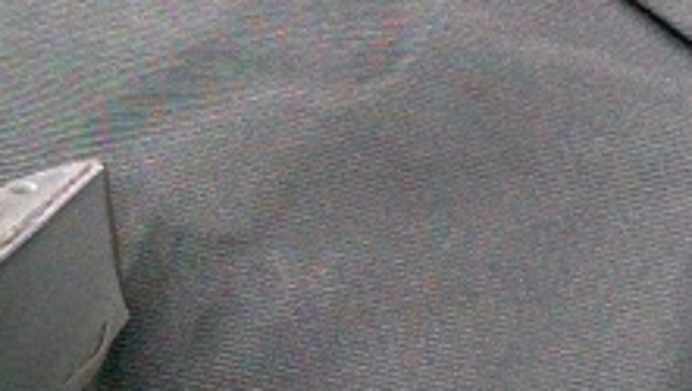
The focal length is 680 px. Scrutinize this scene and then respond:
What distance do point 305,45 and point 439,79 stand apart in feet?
0.07

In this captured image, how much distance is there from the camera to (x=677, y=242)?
0.10m

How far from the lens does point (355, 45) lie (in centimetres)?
11.1

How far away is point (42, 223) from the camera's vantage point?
0.07 metres

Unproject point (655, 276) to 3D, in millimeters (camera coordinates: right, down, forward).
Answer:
(44, 11, 93)

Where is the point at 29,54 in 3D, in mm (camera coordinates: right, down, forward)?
(-52, -24, 115)

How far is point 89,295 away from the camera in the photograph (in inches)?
3.09

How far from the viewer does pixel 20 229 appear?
0.07 meters

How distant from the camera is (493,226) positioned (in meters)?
0.10

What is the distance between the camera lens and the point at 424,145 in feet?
0.34

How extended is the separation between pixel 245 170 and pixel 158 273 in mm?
19

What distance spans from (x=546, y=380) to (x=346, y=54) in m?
0.06

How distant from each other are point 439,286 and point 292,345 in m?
0.02

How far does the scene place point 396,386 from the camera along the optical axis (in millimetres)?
91

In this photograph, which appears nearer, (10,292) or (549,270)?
(10,292)

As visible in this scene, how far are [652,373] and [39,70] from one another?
4.09 inches

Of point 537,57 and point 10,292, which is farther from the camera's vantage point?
point 537,57

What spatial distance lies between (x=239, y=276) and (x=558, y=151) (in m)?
0.05

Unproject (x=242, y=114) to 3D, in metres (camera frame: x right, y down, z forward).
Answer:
(-0.016, -0.013, 0.107)

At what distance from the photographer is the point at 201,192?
10.3 centimetres

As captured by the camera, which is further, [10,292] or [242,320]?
[242,320]
